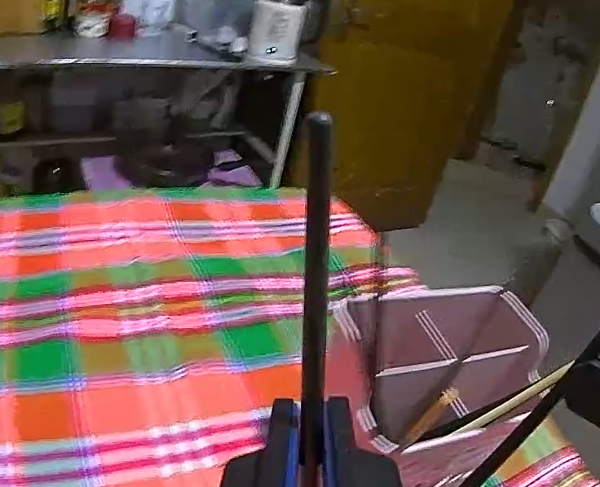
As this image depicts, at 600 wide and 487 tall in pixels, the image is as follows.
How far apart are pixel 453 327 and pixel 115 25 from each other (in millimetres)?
1400

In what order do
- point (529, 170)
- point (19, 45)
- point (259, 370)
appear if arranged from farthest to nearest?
point (529, 170)
point (19, 45)
point (259, 370)

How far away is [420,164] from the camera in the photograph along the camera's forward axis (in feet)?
6.797

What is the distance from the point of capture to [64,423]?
32.1 centimetres

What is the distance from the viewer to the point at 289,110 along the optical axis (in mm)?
1477

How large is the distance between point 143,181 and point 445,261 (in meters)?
1.306

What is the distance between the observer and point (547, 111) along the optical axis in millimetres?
3673

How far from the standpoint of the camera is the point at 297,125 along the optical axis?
1655 millimetres

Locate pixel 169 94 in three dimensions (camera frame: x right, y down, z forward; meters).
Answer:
(-0.432, -0.498, 1.580)

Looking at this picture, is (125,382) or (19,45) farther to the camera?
(19,45)

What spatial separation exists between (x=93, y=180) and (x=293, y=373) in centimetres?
117.8

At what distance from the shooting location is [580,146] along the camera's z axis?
103.89 inches

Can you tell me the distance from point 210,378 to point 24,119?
132.3 centimetres

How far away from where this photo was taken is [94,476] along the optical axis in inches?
11.67

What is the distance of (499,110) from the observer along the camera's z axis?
11.210 ft

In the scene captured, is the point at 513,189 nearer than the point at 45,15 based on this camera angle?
No

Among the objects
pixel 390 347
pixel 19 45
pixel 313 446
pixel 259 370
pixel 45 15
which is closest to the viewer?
pixel 313 446

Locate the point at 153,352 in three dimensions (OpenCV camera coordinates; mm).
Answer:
(-123, 90, 401)

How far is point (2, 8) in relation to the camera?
46.20 inches

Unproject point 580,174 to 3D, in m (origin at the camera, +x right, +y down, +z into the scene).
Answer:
(1.675, -0.441, 2.659)

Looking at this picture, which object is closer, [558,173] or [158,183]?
[158,183]

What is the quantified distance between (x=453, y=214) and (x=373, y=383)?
2.414m

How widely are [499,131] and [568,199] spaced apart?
3.195 ft
